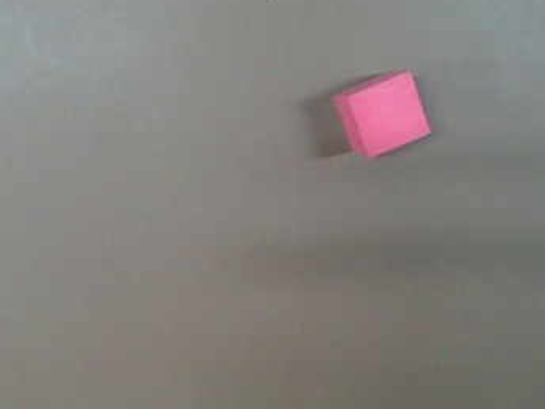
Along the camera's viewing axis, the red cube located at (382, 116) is 0.557 meters out.
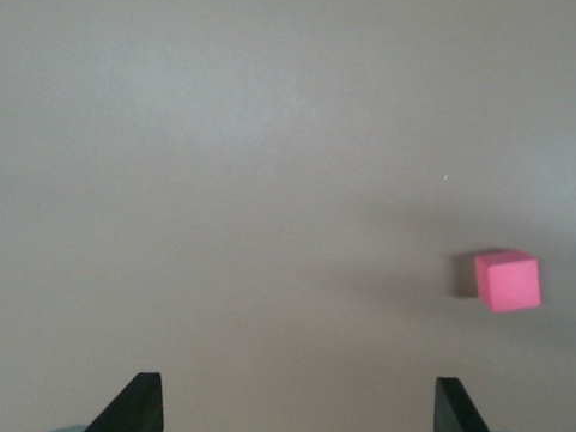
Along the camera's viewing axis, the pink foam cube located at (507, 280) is 0.540 meters out.
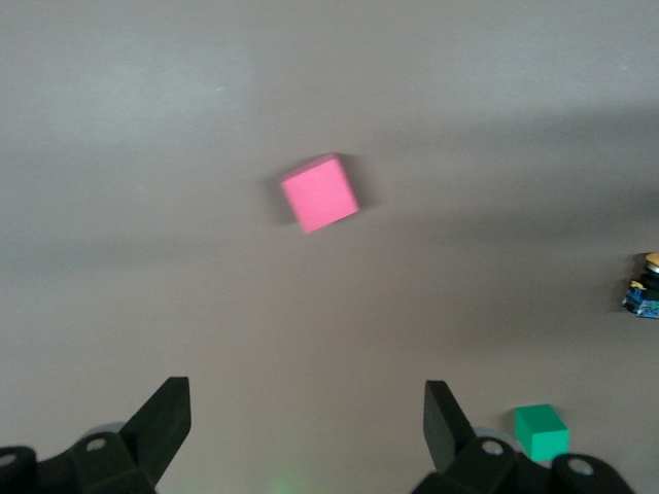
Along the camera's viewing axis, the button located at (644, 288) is 0.486 meters out.
